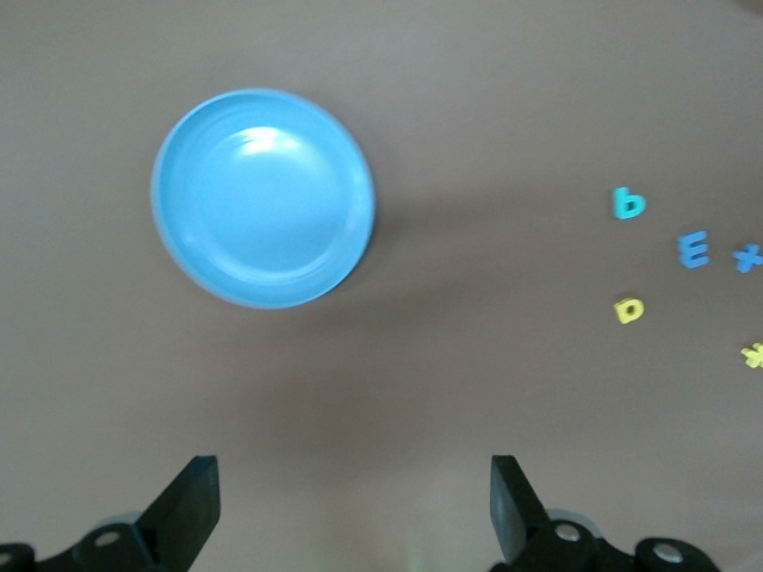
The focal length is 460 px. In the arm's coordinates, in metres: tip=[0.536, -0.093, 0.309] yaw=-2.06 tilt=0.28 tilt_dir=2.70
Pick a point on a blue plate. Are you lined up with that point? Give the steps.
Blue plate: pixel (261, 198)
Spot straight below the gripper: (369, 241)
Gap right in the image ≈ -0.100 m
Gap up in the image ≈ 0.045 m
Image right, in the arm's axes = (cos(yaw), sin(yaw)) = (cos(-2.06), sin(-2.06)) = (-0.470, -0.883)
Image up, in the arm's axes = (-sin(yaw), cos(yaw)) = (0.883, -0.470)
Move = gap right × image right + gap up × image up = -0.100 × (-0.470, -0.883) + 0.045 × (0.883, -0.470) = (0.087, 0.067) m
Target = tip + move = (0.536, -0.093) + (0.087, 0.067) = (0.623, -0.026) m
Length of the move = √(0.087² + 0.067²) = 0.110 m
Lined up (within 0.02 m)? 0.110 ≥ 0.02, so no
